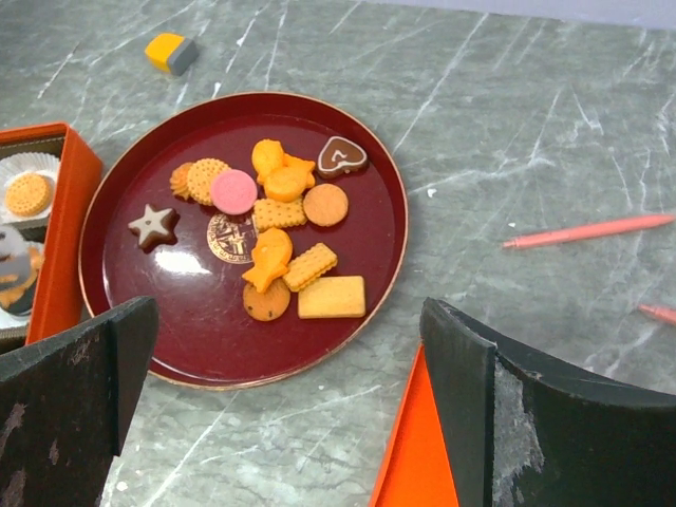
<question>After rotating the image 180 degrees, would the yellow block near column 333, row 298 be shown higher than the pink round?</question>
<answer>yes</answer>
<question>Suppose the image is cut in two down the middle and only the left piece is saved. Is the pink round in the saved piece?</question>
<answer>yes</answer>
